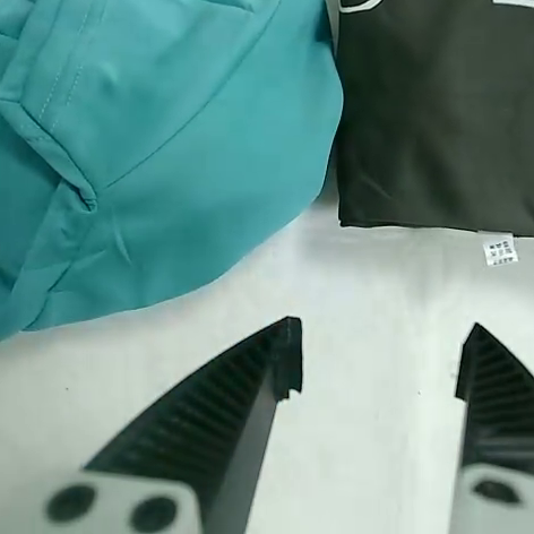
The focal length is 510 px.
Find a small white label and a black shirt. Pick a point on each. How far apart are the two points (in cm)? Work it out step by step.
Small white label: pixel (501, 251), depth ≈ 21.8 cm
Black shirt: pixel (499, 117), depth ≈ 21.7 cm
Offset in the image plane ≈ 5.7 cm
Depth offset = 21.8 − 21.7 = 0.1 cm
Distance = √(offset in the image plane² + depth offset²) = √(5.7² + 0.1²) = 5.7 cm
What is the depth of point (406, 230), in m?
0.263
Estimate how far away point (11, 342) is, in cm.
26.0
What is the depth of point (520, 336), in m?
0.266
